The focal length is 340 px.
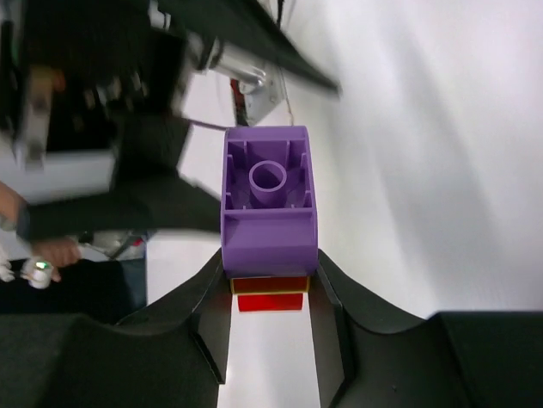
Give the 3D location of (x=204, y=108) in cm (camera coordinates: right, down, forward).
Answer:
(-13.9, -19.6, 70.1)

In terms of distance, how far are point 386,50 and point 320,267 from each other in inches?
12.73

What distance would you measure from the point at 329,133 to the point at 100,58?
12.10 inches

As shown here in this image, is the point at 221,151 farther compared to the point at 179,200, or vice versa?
the point at 221,151

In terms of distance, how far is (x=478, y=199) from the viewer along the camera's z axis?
0.271 metres

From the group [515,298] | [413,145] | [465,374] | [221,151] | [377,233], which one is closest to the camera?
[465,374]

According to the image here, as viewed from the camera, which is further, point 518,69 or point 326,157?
point 326,157

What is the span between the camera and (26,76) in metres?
0.132

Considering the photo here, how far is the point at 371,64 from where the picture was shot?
37.4 cm

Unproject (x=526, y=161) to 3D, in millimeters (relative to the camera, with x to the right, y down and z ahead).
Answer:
(191, -32, 248)

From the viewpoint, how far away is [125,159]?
18.9cm

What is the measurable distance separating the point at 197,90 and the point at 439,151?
0.575m

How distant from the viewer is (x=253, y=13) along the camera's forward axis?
0.566 ft

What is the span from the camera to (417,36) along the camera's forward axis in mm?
332

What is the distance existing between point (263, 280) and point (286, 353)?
339 millimetres

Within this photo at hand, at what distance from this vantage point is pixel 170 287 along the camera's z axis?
75.2cm

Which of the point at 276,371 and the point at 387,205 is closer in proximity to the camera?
the point at 387,205

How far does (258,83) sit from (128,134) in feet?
1.264

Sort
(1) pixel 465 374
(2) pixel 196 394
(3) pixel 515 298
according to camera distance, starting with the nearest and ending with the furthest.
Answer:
(1) pixel 465 374
(2) pixel 196 394
(3) pixel 515 298

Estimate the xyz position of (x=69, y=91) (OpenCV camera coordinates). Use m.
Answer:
(-0.095, -0.053, 0.159)

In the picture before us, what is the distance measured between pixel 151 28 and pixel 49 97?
0.187 ft

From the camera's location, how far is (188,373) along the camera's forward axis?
6.8 centimetres

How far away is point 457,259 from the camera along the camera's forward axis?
0.279 meters
